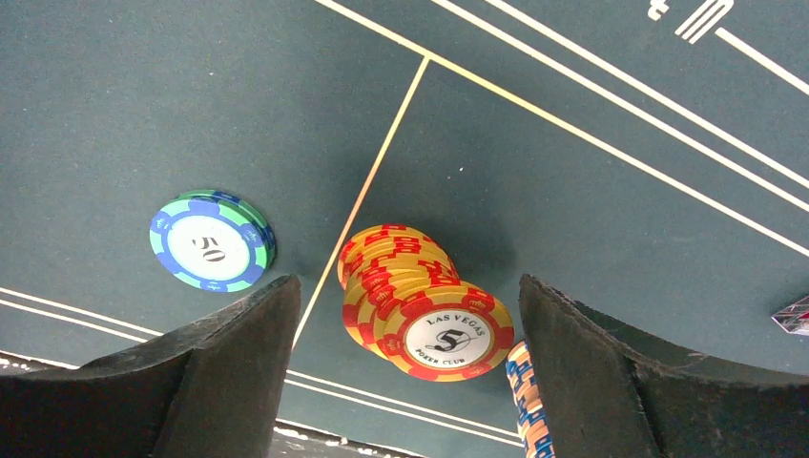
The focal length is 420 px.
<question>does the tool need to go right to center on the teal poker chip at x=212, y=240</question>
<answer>no</answer>
